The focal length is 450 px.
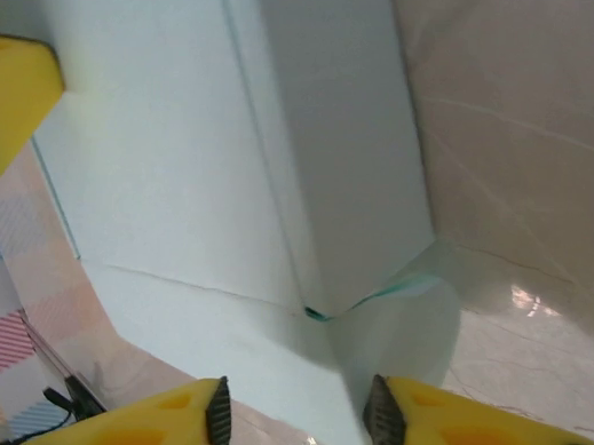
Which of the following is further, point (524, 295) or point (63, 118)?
point (63, 118)

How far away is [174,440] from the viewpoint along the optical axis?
0.06 metres

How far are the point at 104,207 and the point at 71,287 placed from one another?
0.29 m

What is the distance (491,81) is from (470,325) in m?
0.06

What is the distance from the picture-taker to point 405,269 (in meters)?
0.11

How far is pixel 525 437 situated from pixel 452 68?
2.74 inches

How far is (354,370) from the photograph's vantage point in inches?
3.65

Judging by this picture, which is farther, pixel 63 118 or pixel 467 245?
pixel 63 118

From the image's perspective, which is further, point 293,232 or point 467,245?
point 467,245

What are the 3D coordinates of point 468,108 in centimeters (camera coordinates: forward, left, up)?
(9.4, -3.6, 2.4)

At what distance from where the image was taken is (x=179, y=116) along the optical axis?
9.6 cm

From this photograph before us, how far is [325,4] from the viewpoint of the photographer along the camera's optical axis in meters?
0.08

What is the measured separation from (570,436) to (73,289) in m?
0.41

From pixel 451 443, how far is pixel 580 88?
6.4 centimetres

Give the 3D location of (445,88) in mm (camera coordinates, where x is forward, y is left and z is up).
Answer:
(96, -32, 28)

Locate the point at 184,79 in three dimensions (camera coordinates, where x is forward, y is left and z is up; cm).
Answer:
(9.0, 2.2, 2.8)

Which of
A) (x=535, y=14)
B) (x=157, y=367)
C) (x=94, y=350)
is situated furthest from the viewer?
(x=94, y=350)

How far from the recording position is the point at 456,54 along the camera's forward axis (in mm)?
92

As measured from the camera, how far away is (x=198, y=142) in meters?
0.09

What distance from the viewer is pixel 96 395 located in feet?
1.62

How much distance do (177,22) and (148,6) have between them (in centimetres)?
1.0

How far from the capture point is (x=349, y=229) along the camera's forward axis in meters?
0.09

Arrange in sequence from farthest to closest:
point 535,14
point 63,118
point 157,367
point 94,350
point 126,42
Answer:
point 94,350
point 157,367
point 63,118
point 126,42
point 535,14
